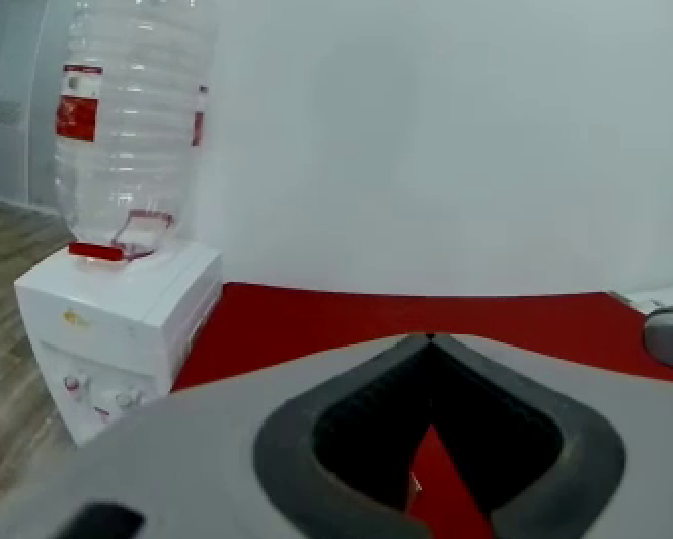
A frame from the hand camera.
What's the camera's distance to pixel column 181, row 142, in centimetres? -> 46.6 centimetres
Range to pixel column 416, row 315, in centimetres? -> 70.6 centimetres
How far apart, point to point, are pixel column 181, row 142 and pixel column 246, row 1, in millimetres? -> 336 millimetres
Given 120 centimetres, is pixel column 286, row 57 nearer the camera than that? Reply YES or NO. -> YES
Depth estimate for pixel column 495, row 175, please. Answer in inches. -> 25.6 inches
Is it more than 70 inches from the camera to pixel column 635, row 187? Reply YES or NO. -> NO
